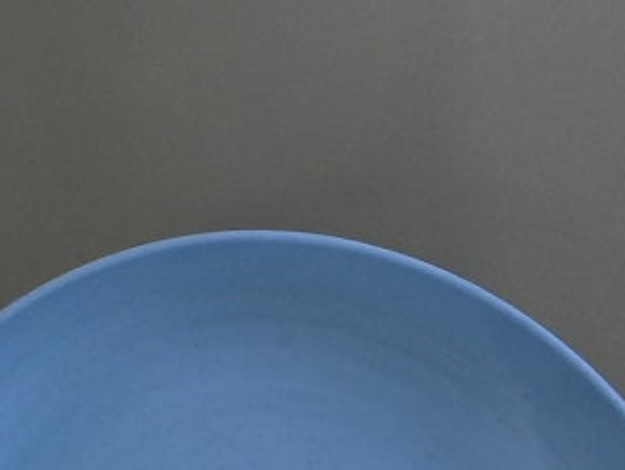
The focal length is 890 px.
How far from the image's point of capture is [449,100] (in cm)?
25.2

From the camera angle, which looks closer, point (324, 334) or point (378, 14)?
point (324, 334)

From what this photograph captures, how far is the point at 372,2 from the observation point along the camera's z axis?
0.841 feet

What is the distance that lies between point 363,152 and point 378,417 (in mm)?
72

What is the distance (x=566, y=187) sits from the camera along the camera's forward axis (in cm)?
24.8

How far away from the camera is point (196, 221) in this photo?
0.248 metres

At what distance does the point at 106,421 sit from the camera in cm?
23.3

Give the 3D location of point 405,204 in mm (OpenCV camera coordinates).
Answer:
(26, -9, 248)

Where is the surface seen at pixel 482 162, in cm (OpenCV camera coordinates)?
(4.7, -2.0, 24.9)

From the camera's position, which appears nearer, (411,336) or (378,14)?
(411,336)

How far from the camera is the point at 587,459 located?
0.224 m

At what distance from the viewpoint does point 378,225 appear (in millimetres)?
247

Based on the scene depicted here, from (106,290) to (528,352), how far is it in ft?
0.346

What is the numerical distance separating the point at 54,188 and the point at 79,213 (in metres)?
0.011

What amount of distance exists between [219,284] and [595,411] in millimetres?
96

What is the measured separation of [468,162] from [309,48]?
0.055 m

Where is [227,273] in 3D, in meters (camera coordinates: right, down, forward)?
(-0.022, 0.010, 0.224)

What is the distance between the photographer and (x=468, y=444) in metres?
0.232

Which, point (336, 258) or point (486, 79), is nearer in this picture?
point (336, 258)

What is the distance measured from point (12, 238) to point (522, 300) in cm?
14.3

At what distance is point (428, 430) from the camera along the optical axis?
233 millimetres
